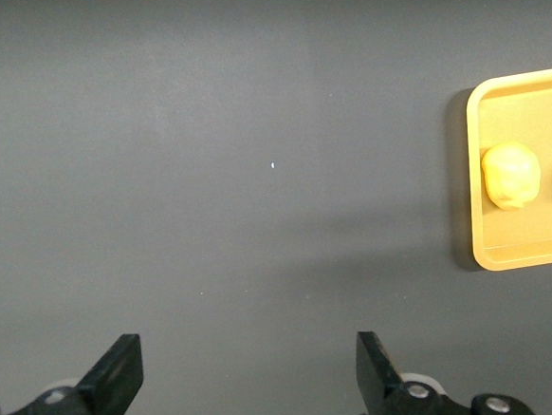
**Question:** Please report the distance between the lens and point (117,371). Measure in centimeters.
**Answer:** That's 12.5 cm.

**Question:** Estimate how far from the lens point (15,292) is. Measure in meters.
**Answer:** It's 0.546 m away.

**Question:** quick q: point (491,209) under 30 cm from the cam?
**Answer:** no

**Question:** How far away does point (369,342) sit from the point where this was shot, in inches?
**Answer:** The depth is 5.4 in.

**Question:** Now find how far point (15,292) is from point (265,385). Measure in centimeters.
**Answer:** About 41.0 cm apart.

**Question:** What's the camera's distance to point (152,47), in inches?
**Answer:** Point (152,47) sits about 19.3 in away.

